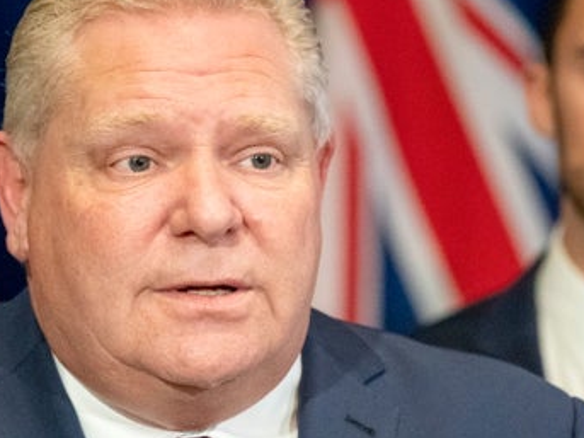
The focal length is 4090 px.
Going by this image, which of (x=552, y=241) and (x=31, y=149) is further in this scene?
(x=552, y=241)

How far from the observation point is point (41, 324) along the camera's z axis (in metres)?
4.40

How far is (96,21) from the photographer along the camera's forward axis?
4.16 metres

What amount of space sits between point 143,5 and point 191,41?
0.24 feet

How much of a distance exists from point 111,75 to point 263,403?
1.50ft

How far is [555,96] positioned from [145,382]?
237cm

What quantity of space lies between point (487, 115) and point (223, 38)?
3440 millimetres

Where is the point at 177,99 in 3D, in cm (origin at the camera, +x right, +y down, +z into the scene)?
(-11, -12, 402)

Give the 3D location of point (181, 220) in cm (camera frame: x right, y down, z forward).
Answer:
(-11, 0, 398)

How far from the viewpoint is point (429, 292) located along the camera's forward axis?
759 cm

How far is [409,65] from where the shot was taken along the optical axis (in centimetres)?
748

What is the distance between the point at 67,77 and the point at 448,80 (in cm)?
338

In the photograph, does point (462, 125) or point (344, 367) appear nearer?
point (344, 367)

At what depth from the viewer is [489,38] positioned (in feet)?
24.7

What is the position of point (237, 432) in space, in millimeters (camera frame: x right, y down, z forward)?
(-57, 224, 4312)

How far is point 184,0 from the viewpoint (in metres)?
4.16

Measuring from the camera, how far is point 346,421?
14.3 feet

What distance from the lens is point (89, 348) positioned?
4198 mm

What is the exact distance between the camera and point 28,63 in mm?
4245

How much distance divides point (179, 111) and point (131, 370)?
303 mm

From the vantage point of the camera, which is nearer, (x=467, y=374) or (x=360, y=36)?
(x=467, y=374)
